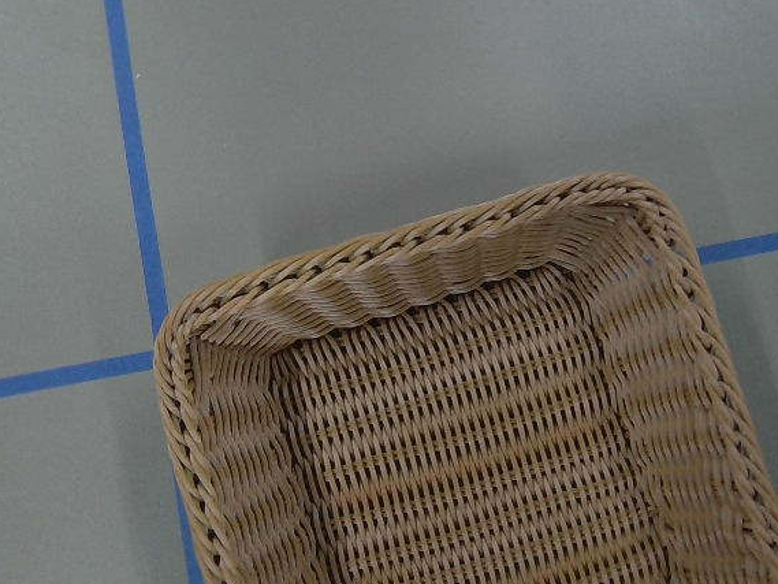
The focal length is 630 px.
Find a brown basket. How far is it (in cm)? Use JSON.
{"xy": [484, 397], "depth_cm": 33.3}
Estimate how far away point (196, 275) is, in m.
0.352
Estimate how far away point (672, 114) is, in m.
0.368
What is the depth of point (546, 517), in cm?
32.7
